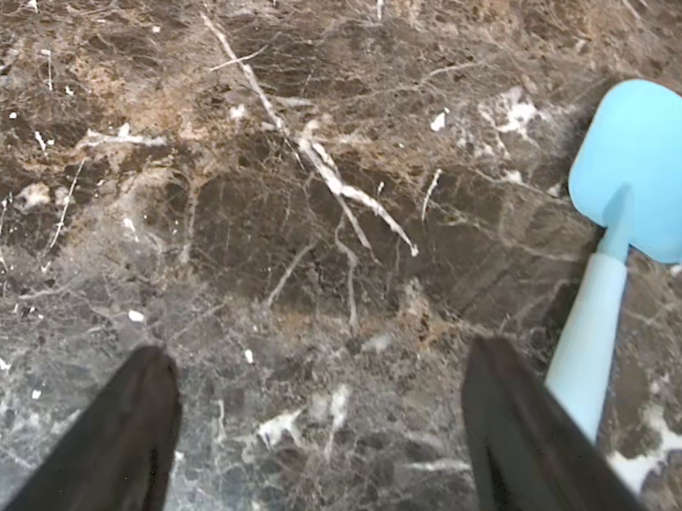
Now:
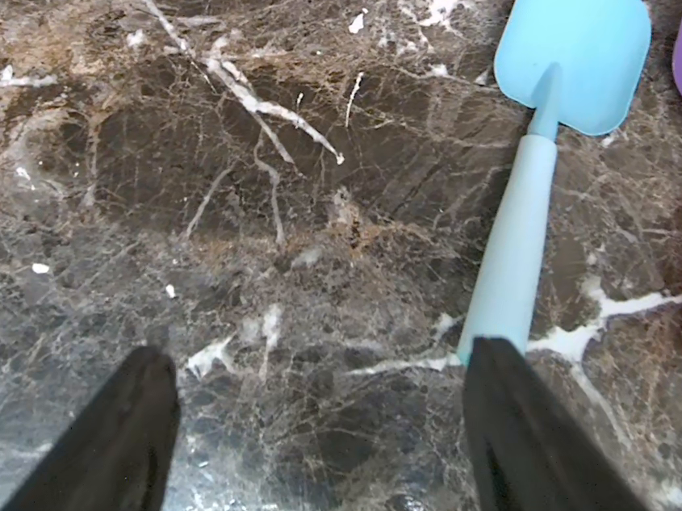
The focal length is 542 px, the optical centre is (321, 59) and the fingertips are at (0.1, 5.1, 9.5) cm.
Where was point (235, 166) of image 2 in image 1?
[316, 244]
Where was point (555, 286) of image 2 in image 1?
[617, 410]
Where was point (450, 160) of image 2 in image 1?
[520, 267]
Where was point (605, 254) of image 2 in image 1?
[669, 385]
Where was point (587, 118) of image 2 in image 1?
[658, 243]
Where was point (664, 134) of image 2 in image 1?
out of view
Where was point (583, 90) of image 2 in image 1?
[654, 215]
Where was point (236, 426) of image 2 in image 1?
[299, 500]
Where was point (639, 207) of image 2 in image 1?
out of view
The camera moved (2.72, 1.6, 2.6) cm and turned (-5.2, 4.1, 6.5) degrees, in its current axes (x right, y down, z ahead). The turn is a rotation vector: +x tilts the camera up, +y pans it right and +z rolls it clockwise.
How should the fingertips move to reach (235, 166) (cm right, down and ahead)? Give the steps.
Same point in image 1: (316, 244)
Lens distortion: small
Corrected for the turn = (316, 244) rotated by (5.2, -4.1, -6.5) degrees = (296, 193)
Disparity in x = 296 - 235 = 61 px
Pixels from centre = 296 - 321 = -25 px
Depth = (focal length * move right - pixels from centre * move ahead) / disparity = (542 * 2.72 - (-25) * 2.6) / 61 = (1474.24 - (-65)) / 61 = 1539.24 / 61 = 25.2 cm
Right of the camera: about -4.0 cm
Down from the camera: about 4.6 cm
From the fingertips = (right, down, depth) - fingertips = (-4.0, 4.6, 25.2) - (0.1, 5.1, 9.5) = (-4.1, -0.5, 15.7) cm
Would closing now pinch that exact spot? no
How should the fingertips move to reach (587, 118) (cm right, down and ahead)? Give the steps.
Same point in image 1: (658, 243)
Lens distortion: small, but non-square pixels can throw off triangulation
Estimated depth: about 27.0 cm
Right of the camera: about 13.2 cm
Down from the camera: about 2.7 cm
From the fingertips = (right, down, depth) - fingertips = (13.2, 2.7, 27.0) - (0.1, 5.1, 9.5) = (13.1, -2.4, 17.5) cm
Would closing now pinch that exact spot? no
